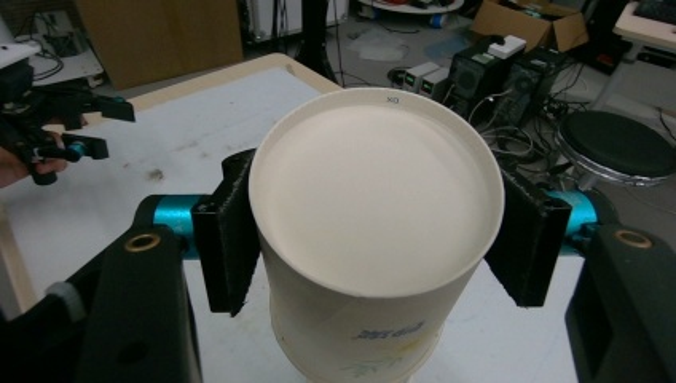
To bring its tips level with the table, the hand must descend 26cm.
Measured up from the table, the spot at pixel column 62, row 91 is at 13cm.
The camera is 35cm above the table.
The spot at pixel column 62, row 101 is 13cm above the table.
